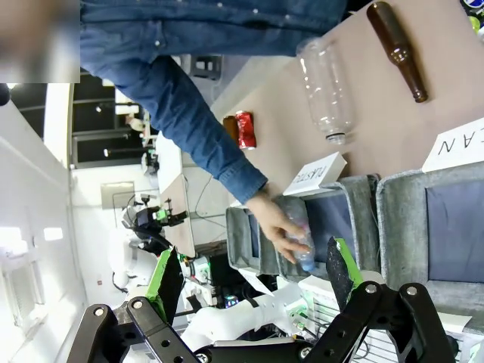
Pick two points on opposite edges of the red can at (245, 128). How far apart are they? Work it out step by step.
Actual span: about 12.9 cm
Endpoints: (243, 111), (248, 149)
Apparent span = sqrt((248 - 243)^2 + (149 - 111)^2) = 38 px
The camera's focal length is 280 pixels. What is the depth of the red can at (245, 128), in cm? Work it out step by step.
Distance = focal length * actual span / apparent span = 280 * 12.9 / 38 = 95.1 cm
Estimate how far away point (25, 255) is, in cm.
260.4
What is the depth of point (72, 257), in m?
4.483
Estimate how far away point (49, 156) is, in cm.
396.2
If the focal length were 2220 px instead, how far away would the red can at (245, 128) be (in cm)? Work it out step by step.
Distance = focal length * actual span / apparent span = 2220 * 12.9 / 38 = 753.6 cm
